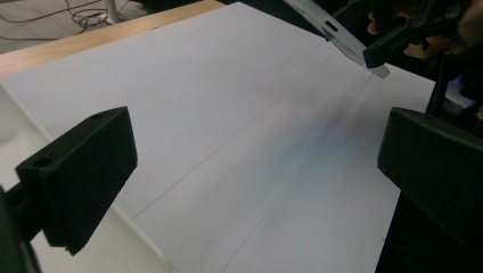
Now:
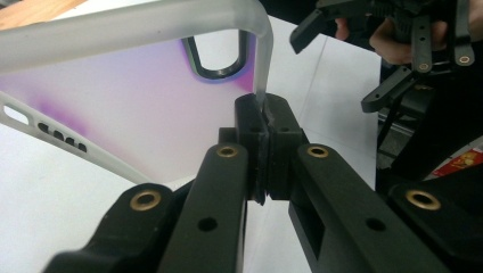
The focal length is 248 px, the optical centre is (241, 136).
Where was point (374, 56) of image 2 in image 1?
[427, 83]
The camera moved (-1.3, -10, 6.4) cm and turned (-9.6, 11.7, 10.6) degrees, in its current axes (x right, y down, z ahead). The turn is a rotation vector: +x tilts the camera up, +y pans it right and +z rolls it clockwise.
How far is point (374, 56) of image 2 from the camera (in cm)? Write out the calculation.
Same point in image 1: (427, 83)
Lens distortion: small
Without the rotation = (427, 83) rotated by (9.6, -11.7, -10.6) degrees = (351, 19)
Shift in y = 19 - 56 = -37 px
Pixels from centre = 19 - 136 = -117 px
Depth = (focal length · move down - pixels from centre · move ahead) / shift = (248 · (-10) - (-117) · 6.4) / (-37) = (-2480 - (-748.8)) / (-37) = -1731.2 / (-37) = 46.8 cm
